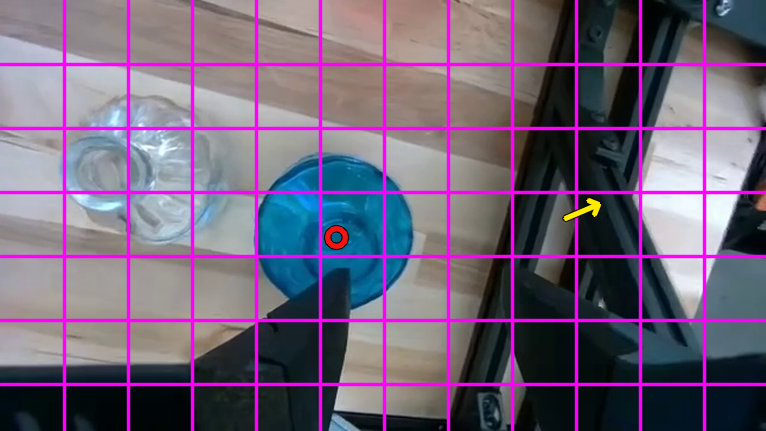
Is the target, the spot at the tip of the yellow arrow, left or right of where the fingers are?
Right.
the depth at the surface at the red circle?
14.7 cm.
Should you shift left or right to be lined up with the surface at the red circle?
Left.
